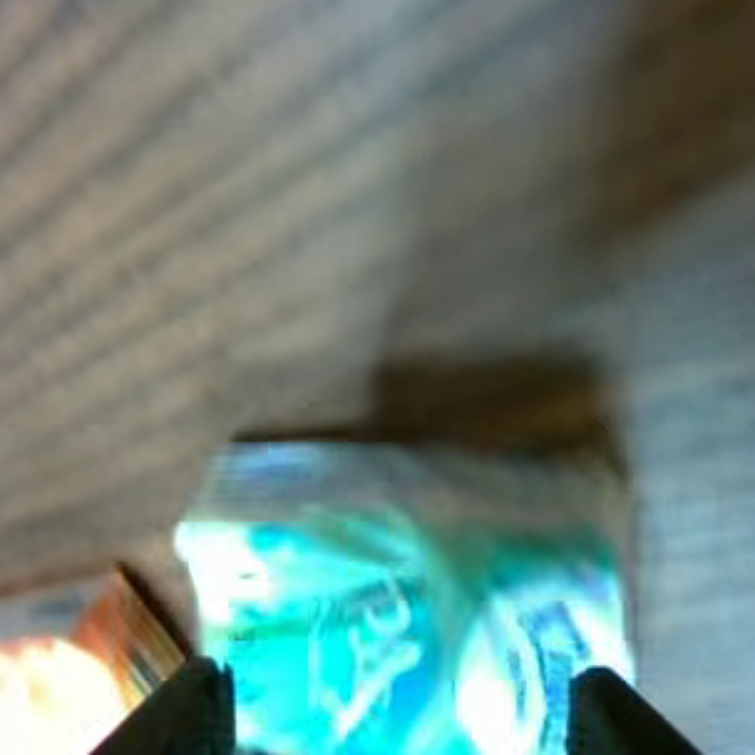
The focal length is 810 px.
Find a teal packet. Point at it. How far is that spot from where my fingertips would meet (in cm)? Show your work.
Where the fingertips would meet: pixel (418, 705), depth ≈ 9.5 cm
Teal packet: pixel (408, 569), depth ≈ 12.8 cm
Forward = object depth - fingertip depth = 12.8 - 9.5 = 3.3 cm
Right of the fingertips ≈ -0.2 cm
Down from the fingertips ≈ -0.9 cm
Straight-line distance = √(forward² + right² + down²) = √(3.3² + (-0.2)² + (-0.9)²) = 3.4 cm
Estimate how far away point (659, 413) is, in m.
0.125
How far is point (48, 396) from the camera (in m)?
0.155
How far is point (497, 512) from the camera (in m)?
0.128
